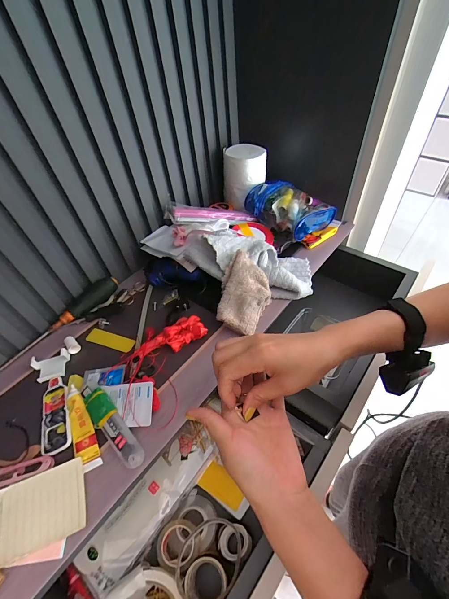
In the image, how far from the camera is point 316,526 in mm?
221

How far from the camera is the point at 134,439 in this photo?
1.109ft

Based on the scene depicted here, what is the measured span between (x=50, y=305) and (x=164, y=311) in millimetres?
181

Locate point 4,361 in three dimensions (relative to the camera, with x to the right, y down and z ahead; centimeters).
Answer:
(-33.6, 9.6, 44.2)

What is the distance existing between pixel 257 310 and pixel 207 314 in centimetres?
8.9

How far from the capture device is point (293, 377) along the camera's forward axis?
264 millimetres

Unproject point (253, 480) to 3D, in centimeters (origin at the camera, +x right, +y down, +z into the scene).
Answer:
(2.5, 15.5, 23.0)

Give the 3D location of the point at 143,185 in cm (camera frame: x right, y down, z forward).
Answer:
(-14.0, -19.9, 51.2)

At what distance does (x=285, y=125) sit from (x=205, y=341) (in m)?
0.470

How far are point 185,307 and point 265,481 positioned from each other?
0.303 metres

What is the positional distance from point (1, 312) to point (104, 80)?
344 millimetres

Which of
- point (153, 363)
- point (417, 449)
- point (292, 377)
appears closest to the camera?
point (292, 377)

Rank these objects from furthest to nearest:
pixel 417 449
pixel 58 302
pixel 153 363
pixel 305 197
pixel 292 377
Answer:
1. pixel 305 197
2. pixel 58 302
3. pixel 153 363
4. pixel 417 449
5. pixel 292 377

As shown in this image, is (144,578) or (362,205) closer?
(144,578)

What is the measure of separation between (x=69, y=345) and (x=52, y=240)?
0.159 meters

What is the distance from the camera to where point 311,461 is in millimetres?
352

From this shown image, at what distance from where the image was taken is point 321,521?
0.739 feet

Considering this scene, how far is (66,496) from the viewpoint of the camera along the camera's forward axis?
12.20 inches

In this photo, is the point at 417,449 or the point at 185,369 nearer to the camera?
the point at 417,449

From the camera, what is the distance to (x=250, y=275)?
1.496 ft

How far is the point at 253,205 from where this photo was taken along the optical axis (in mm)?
573

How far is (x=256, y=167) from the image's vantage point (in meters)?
0.561

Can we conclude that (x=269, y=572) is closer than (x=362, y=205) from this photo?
Yes
